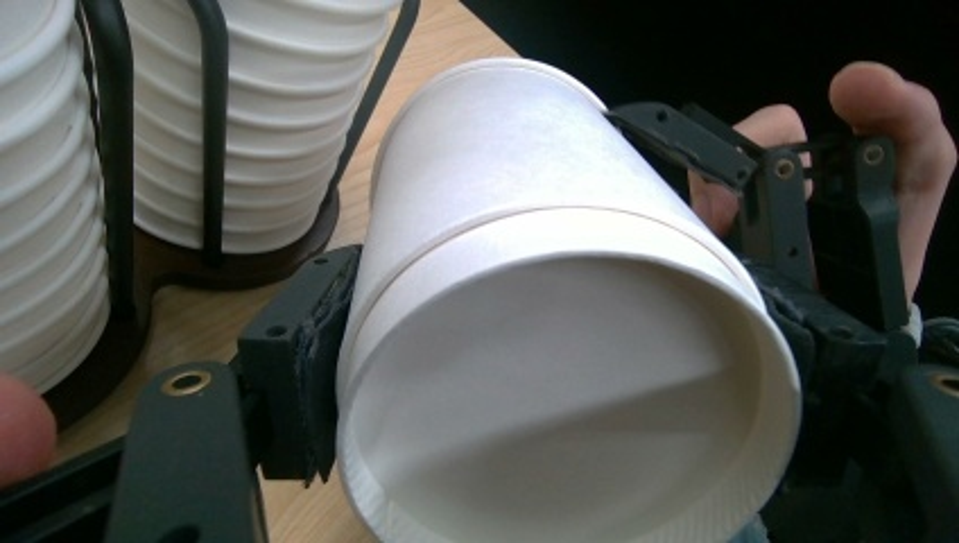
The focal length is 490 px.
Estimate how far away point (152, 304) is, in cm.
19.0
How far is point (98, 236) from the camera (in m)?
0.136
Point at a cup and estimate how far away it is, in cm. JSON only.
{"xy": [568, 383], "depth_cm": 7.8}
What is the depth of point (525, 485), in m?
0.087
